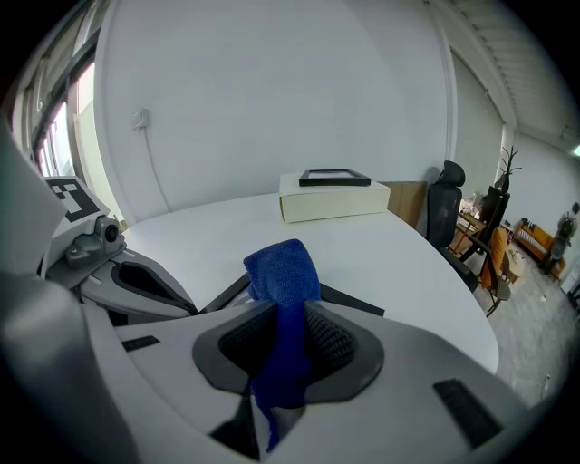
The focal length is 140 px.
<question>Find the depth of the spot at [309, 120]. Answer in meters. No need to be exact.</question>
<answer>0.48 m</answer>
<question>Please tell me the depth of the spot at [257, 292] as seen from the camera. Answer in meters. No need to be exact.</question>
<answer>0.13 m</answer>
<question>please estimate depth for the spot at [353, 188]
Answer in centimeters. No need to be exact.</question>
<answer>26 cm</answer>
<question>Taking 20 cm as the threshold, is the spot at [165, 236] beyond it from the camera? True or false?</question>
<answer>True</answer>
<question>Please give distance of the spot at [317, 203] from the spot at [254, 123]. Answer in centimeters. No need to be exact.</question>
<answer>47 cm</answer>
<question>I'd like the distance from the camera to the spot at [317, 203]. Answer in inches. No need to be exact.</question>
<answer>10 in</answer>
